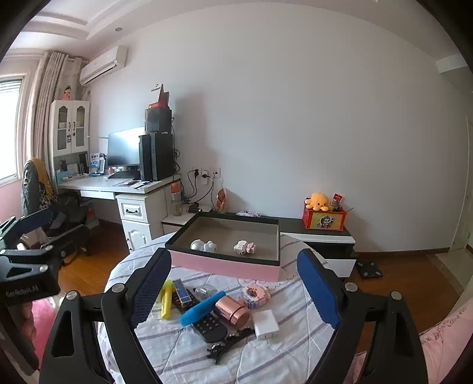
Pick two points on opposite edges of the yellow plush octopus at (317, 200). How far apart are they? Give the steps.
True size ≈ 13.7 cm
Edges: (317, 192), (317, 211)
Apparent size = 211 - 192 = 19 px
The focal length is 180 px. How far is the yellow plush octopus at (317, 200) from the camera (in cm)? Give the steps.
Distance from the camera = focal length × true size / apparent size = 180 × 13.7 / 19 = 129.8 cm
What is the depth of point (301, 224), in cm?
137.9
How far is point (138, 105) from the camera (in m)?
1.501
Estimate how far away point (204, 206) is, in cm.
159.9
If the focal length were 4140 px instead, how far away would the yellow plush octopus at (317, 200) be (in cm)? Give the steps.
Distance from the camera = focal length × true size / apparent size = 4140 × 13.7 / 19 = 2985.2 cm
